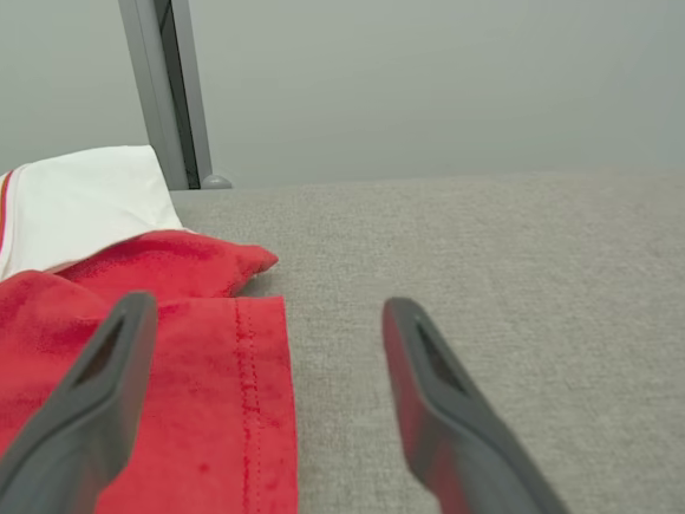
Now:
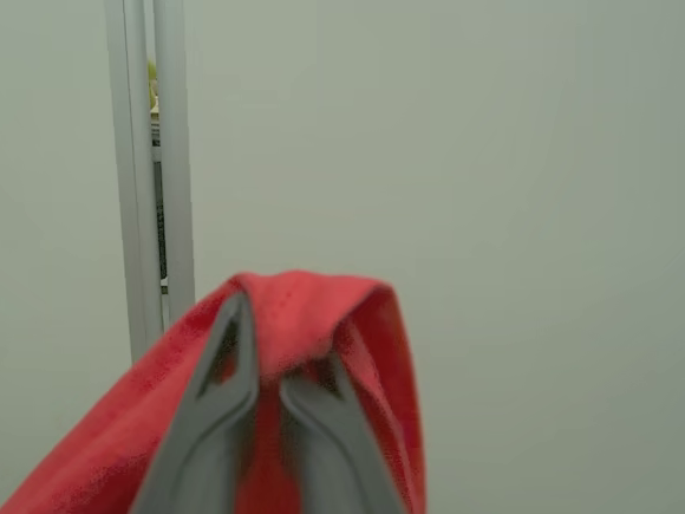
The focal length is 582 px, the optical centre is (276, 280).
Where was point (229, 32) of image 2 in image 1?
out of view
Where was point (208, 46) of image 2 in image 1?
out of view
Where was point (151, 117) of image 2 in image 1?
out of view
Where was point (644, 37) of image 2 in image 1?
out of view
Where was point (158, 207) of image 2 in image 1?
out of view
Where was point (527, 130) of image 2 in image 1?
out of view
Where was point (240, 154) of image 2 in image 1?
out of view
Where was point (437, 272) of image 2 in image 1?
out of view
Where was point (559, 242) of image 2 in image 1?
out of view
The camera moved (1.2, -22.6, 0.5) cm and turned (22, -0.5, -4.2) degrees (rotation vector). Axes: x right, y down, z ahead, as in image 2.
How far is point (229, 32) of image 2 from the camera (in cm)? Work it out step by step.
Same point in image 1: out of view, so can't triangulate
Estimated depth ≈ 58.6 cm
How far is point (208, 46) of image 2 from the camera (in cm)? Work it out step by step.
Same point in image 1: out of view, so can't triangulate
Estimated depth ≈ 59.0 cm
